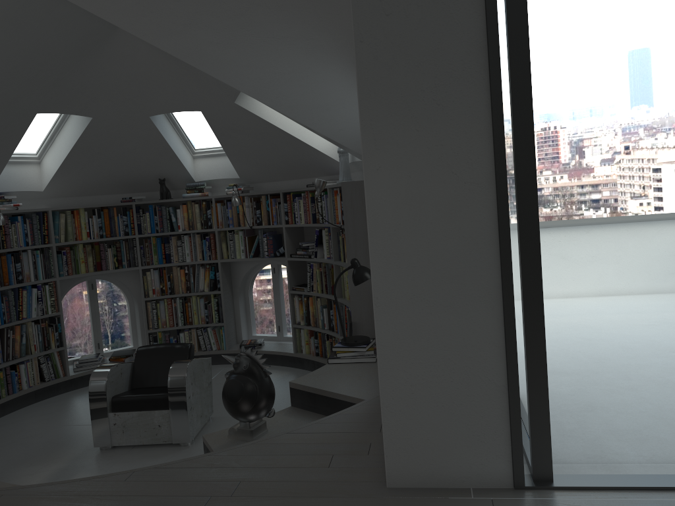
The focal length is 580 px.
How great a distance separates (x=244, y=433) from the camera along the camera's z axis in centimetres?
350

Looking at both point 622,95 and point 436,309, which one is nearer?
point 436,309

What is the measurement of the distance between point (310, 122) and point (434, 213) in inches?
73.6

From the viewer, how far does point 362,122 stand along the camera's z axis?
238 cm

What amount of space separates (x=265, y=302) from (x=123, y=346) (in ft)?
22.3

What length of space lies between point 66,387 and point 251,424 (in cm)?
392

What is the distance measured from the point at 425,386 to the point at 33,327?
530 cm

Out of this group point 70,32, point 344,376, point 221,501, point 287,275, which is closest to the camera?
point 221,501

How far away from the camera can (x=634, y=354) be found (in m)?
4.03

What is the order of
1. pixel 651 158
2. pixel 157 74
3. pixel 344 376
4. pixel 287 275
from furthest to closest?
pixel 651 158 > pixel 287 275 > pixel 157 74 > pixel 344 376

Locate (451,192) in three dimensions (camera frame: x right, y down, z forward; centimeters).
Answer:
(46, -17, 234)

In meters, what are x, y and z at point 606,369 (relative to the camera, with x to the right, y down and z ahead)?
(1.73, 0.87, 3.76)

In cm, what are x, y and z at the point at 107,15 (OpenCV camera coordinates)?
(-117, -112, 298)

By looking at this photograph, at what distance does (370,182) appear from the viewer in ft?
7.84

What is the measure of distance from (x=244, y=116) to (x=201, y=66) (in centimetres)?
250

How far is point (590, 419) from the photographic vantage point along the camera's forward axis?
302 centimetres

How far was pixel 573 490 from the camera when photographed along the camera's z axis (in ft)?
7.70

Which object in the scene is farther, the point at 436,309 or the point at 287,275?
the point at 287,275

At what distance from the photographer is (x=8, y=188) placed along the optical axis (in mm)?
6230

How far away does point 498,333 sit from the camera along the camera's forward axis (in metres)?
2.36

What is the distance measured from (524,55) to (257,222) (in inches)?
193

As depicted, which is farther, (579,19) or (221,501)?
(579,19)

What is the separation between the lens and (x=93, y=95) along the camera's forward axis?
5.64 metres
